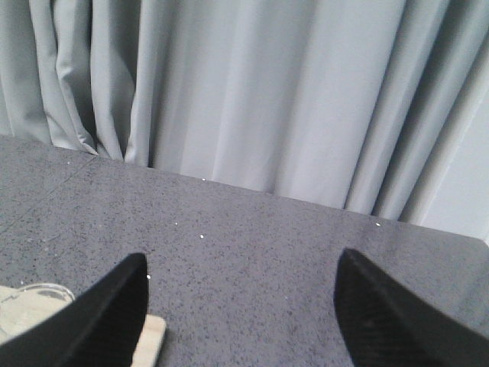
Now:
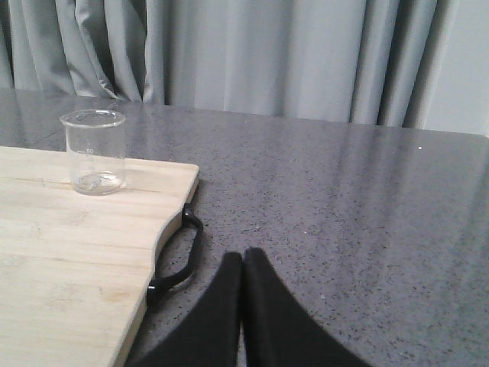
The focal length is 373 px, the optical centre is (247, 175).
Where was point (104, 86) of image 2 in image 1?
[82, 140]
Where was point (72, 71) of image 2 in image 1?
[49, 119]
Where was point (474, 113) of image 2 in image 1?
[476, 217]
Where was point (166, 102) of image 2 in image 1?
[149, 164]
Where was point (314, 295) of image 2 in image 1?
out of view
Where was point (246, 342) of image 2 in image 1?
on the gripper
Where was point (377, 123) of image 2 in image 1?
[373, 213]
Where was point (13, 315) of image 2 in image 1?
out of view
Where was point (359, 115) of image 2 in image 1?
[355, 202]
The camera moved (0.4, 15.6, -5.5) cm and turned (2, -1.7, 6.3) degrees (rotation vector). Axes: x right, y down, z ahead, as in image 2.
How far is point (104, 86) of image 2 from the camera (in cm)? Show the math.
Match in image 1: (82, 140)
Lens distortion: small
Without the rotation = (82, 140) rotated by (-2, 1.7, -6.3) degrees = (93, 171)
Parallax in y = 171 − 86 = 85 px
Pixels from centre = 171 − 175 = -4 px
Depth = (focal length × move down − pixels from centre × move ahead) / parallax = (373 × 15.6 − (-4) × (-5.5)) / 85 = (5818.8 − 22) / 85 = 5796.8 / 85 = 68.2 cm
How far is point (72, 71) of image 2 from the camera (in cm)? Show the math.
Match in image 1: (49, 119)
Lens distortion: small
Without the rotation = (49, 119) rotated by (-2, 1.7, -6.3) degrees = (60, 154)
Parallax in y = 154 − 71 = 83 px
Pixels from centre = 154 − 175 = -21 px
Depth = (focal length × move down − pixels from centre × move ahead) / parallax = (373 × 15.6 − (-21) × (-5.5)) / 83 = (5818.8 − 115.5) / 83 = 5703.3 / 83 = 68.7 cm
